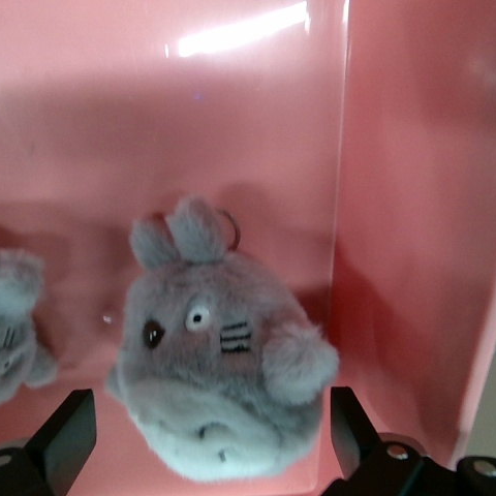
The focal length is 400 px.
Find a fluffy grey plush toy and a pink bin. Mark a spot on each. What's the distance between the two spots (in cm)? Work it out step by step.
Fluffy grey plush toy: pixel (221, 372), depth ≈ 13.5 cm
Pink bin: pixel (371, 134), depth ≈ 13.7 cm
Gap across the image ≈ 9.6 cm
Depth gap = 13.7 - 13.5 = 0.2 cm
Straight-line distance = √(gap across the image² + depth gap²) = √(9.6² + 0.2²) = 9.6 cm
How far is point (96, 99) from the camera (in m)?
0.156
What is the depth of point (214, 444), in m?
0.137
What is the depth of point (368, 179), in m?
0.143
